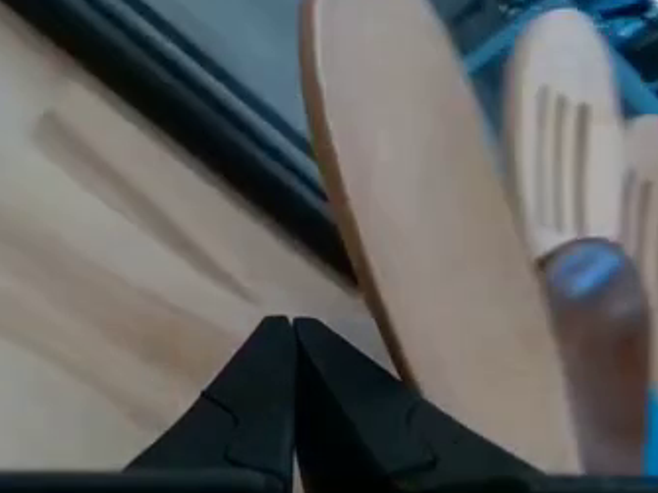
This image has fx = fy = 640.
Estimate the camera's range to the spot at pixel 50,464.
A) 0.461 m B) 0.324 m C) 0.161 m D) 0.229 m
C

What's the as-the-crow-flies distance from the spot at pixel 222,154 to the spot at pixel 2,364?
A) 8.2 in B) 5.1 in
B

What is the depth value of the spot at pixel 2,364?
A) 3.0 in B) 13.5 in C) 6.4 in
C

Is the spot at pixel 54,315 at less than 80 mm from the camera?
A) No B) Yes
A

